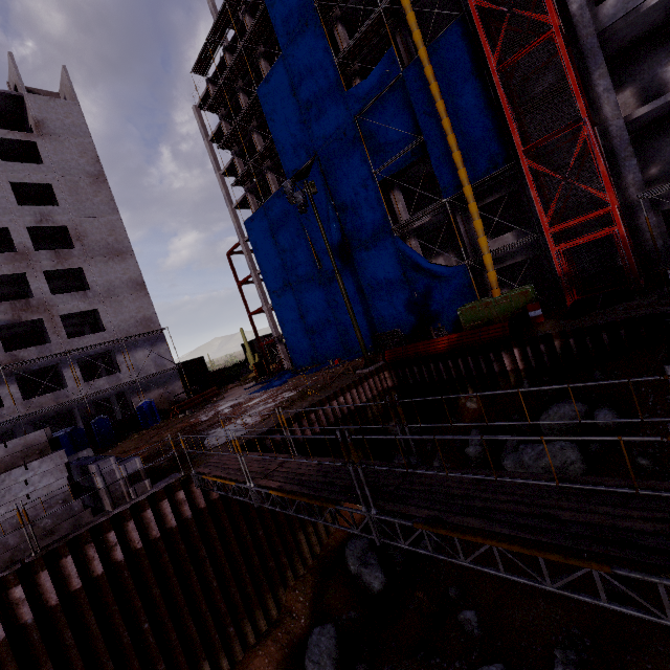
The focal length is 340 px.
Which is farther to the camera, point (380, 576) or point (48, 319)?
point (48, 319)

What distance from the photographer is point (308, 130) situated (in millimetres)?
25797

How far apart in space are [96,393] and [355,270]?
23.8 m

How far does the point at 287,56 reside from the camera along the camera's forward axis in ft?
83.0

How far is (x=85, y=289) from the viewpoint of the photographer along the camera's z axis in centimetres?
3375

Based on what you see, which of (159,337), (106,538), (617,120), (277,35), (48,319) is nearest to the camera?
(106,538)

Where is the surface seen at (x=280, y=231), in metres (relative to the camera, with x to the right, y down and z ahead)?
(-5.08, -9.52, 30.94)

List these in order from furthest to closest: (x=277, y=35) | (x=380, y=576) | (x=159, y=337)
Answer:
(x=159, y=337) > (x=277, y=35) > (x=380, y=576)

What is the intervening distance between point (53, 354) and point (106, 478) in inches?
899

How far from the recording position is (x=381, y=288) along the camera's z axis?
25000 mm

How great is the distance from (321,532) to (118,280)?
3067 cm

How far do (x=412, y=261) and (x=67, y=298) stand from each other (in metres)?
29.7

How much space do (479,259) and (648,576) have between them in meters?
19.0

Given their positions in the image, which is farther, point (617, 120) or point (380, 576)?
point (617, 120)

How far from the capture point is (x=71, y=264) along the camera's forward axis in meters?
30.2

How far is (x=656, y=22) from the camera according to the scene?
15859 mm

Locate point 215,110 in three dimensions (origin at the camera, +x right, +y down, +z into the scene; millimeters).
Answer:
(-12367, -23168, 34562)

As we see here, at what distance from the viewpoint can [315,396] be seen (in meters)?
17.1

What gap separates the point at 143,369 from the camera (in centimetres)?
3231

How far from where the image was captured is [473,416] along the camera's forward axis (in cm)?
1525

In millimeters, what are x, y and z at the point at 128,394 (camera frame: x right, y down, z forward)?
(-20502, 5865, 33219)

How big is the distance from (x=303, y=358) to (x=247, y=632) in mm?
23413

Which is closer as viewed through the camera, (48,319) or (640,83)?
(640,83)
